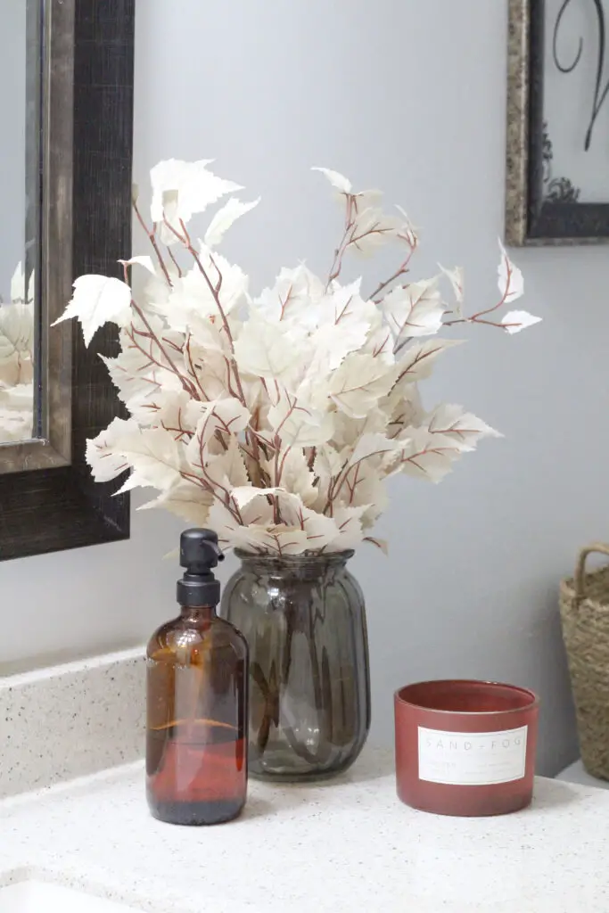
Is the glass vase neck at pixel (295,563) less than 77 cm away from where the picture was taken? No.
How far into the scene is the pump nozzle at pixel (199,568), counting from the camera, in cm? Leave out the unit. 141.6
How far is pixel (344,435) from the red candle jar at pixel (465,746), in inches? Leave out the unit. 9.8
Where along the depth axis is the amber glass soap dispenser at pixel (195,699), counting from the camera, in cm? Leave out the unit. 142.7
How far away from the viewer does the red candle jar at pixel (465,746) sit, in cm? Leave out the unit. 144.8
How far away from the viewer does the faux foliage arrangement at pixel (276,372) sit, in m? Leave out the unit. 1.394
